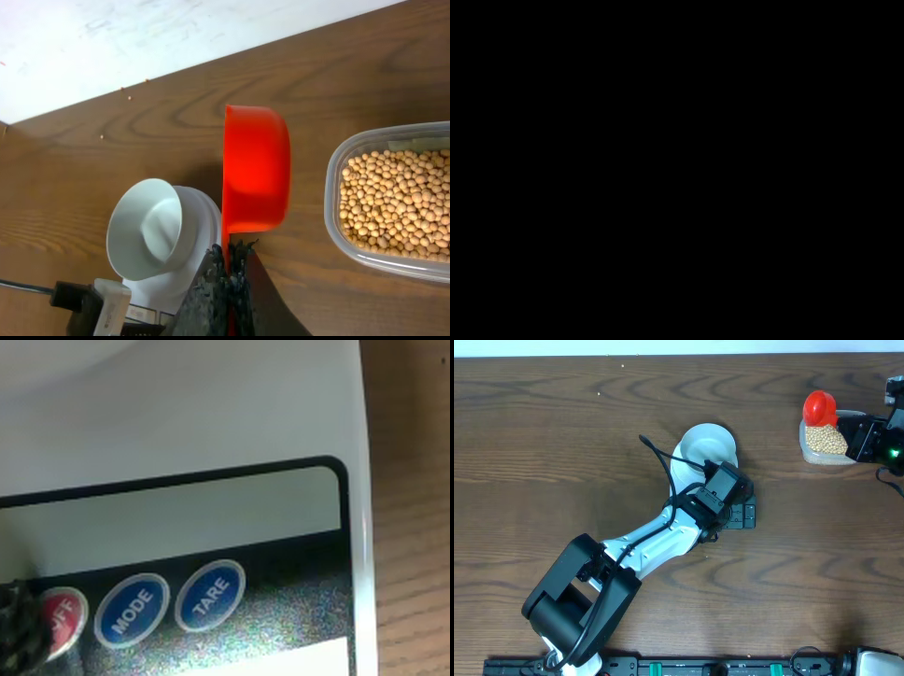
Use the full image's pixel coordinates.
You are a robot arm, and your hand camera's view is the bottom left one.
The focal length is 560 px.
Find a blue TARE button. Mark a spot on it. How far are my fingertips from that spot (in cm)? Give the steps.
Where the fingertips would meet: pixel (303, 627), depth ~ 9.5 cm
Blue TARE button: pixel (208, 596), depth ~ 10.5 cm
Forward = object depth - fingertip depth = 10.5 - 9.5 = 1.0 cm
Right of the fingertips ~ -1.8 cm
Down from the fingertips ~ -0.2 cm
Total distance = sqrt(forward**2 + right**2 + down**2) = sqrt(1.0**2 + (-1.8)**2 + (-0.2)**2) = 2.1 cm
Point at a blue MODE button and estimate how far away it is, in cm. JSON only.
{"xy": [134, 610], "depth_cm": 10.1}
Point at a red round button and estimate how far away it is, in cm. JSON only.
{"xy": [64, 619], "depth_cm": 9.7}
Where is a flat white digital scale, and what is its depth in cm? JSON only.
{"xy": [268, 414], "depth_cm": 10.5}
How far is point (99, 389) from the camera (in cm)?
9.5
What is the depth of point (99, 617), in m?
0.10
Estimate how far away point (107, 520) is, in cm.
9.8
